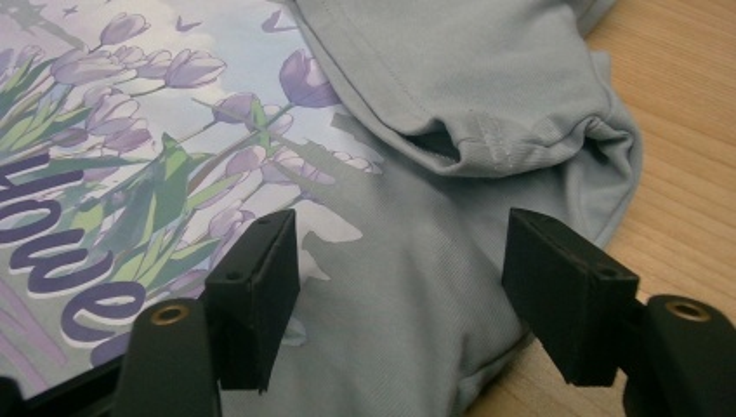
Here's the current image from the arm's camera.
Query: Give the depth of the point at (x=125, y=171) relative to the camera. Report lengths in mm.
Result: 127
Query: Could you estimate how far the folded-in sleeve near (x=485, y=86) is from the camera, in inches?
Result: 4.8
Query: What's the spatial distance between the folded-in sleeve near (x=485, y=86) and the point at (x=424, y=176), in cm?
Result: 4.0
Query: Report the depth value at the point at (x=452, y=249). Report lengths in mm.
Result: 92
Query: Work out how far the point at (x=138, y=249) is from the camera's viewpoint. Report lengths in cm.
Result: 11.2
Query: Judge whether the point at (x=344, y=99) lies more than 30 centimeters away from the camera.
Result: No.
